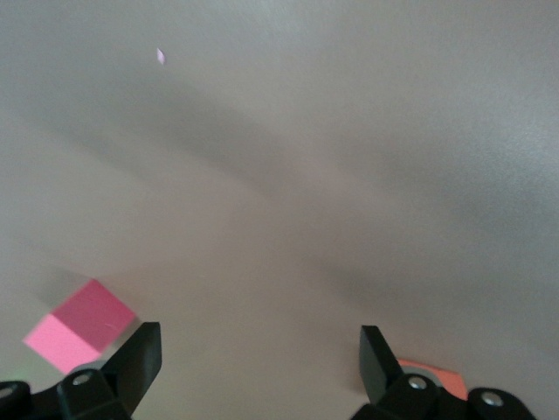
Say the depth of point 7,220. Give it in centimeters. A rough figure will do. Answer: 34 cm, roughly.
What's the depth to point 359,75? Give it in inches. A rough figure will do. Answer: 9 in from the camera.
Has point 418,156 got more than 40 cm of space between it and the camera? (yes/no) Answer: no
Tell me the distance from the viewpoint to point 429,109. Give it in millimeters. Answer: Somewhere near 236 mm.
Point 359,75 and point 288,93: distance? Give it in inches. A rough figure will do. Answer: Best guess: 2 in.
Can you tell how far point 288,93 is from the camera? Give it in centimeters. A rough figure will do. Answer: Somewhere near 25 cm.
